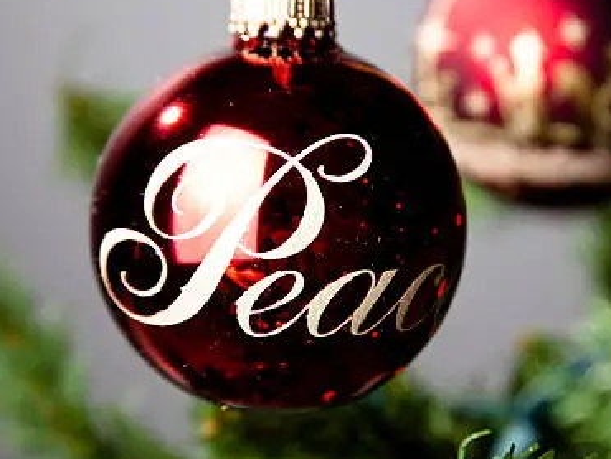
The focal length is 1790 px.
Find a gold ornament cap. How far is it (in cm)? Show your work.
Location: (281, 14)
Opposite edges: (230, 10), (334, 17)
Size in pixels = sqrt((334 - 230)^2 + (17 - 10)^2) = 104 px
Actual size: about 1.9 cm
Distance = focal length * actual size / size in pixels = 1790 * 1.9 / 104 = 32.7 cm
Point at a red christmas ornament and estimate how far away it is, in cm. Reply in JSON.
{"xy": [278, 218], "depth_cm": 31.3}
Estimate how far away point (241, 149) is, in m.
0.314
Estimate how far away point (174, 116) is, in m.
0.320
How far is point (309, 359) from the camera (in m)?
0.322
